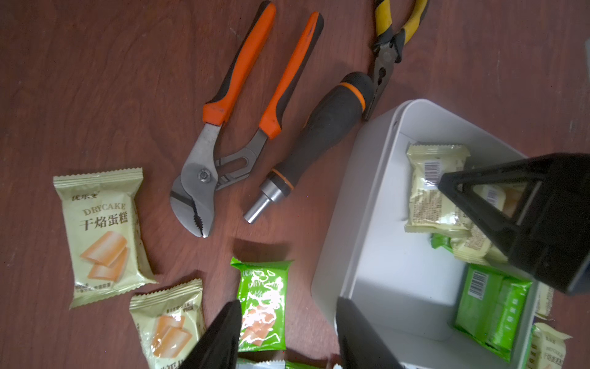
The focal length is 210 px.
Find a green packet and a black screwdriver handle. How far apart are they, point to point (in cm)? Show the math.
Green packet: at (263, 281), depth ~ 16.9 cm
Black screwdriver handle: at (336, 113), depth ~ 16.9 cm
Difference across the image ~ 14.2 cm
Depth difference = 16.9 - 16.9 = 0.0 cm
Total distance = sqrt(difference across the image**2 + depth difference**2) = sqrt(14.2**2 + 0.0**2) = 14.2 cm
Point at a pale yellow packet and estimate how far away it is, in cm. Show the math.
Location: (107, 252)
Opposite edges: (97, 173), (113, 295)
Size in pixels = sqrt((113 - 97)**2 + (295 - 173)**2) = 123 px
Physical size ~ 8.4 cm
Distance = focal length * physical size / size in pixels = 210 * 8.4 / 123 = 14.3 cm
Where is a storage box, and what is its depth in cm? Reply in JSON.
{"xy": [379, 265], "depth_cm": 21.2}
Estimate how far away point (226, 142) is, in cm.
17.9
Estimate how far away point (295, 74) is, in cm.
17.2
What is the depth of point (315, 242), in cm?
19.8
